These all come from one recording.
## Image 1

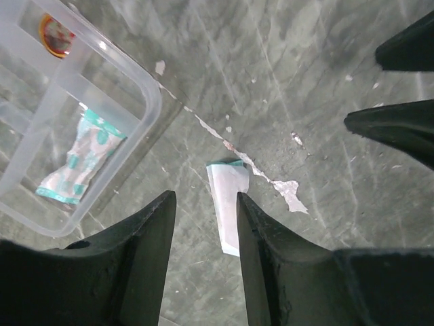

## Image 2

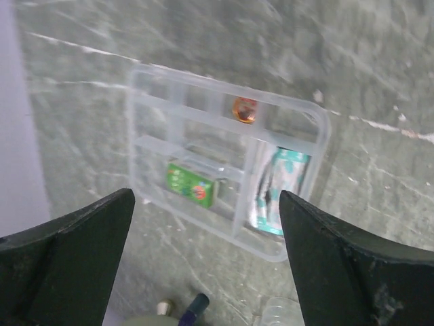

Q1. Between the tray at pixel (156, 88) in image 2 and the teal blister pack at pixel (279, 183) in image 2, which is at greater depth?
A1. It's the tray.

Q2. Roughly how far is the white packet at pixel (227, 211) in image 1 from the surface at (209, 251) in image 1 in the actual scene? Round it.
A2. About 5 cm.

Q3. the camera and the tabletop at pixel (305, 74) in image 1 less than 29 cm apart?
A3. yes

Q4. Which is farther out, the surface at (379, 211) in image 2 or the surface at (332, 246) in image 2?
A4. The surface at (379, 211) in image 2.

